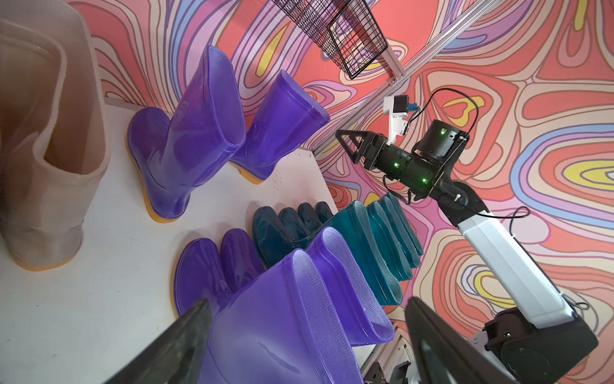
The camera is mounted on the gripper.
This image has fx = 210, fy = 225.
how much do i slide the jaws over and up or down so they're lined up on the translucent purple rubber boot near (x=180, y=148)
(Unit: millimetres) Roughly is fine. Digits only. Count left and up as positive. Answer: [173, 2]
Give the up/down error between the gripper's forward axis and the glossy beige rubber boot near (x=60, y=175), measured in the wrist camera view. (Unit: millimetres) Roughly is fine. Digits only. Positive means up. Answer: 37
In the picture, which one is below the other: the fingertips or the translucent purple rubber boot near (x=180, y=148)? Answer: the fingertips
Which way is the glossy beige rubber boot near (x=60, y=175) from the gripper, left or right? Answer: left
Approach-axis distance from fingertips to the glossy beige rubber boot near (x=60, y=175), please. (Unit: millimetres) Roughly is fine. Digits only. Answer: 57
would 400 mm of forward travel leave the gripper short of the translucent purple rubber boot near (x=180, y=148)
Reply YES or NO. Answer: NO
